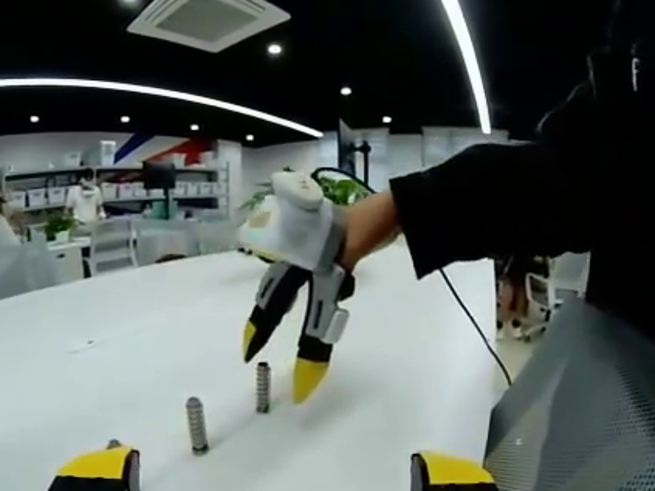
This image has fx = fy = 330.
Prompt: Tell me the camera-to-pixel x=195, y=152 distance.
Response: Approximately 6.28 m.

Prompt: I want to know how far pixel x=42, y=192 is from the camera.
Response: Approximately 3.67 m.

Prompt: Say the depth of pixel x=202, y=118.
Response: Approximately 5.76 m.

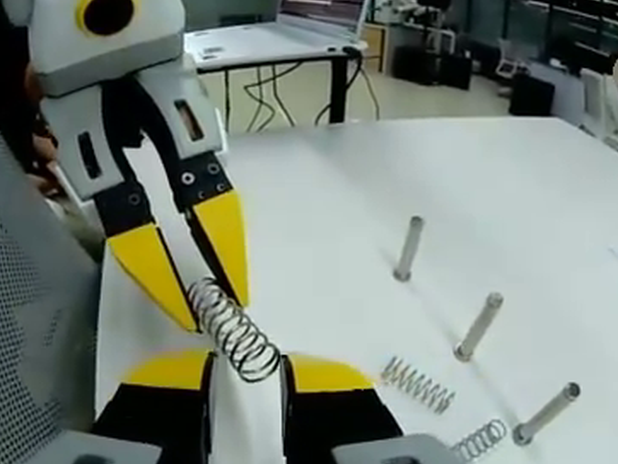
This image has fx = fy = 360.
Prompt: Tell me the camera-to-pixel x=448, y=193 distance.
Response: Approximately 0.44 m.

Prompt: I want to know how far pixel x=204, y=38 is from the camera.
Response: Approximately 0.57 m.

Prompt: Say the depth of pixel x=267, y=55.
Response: Approximately 0.44 m.

